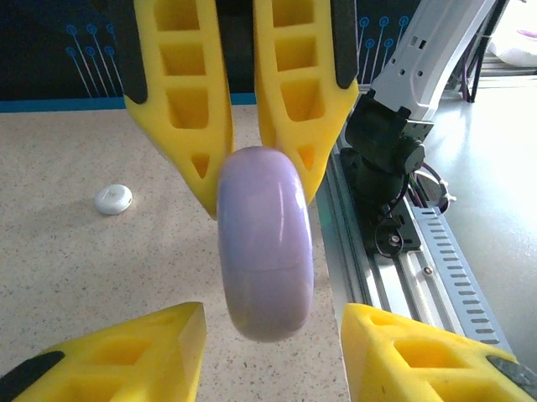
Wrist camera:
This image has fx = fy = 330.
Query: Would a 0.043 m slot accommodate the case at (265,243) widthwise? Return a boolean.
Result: true
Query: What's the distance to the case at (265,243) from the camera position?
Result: I'd say 0.061 m.
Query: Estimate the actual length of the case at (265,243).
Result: Looks like 0.043 m.
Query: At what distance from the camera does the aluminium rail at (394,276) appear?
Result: 0.383 m from the camera.
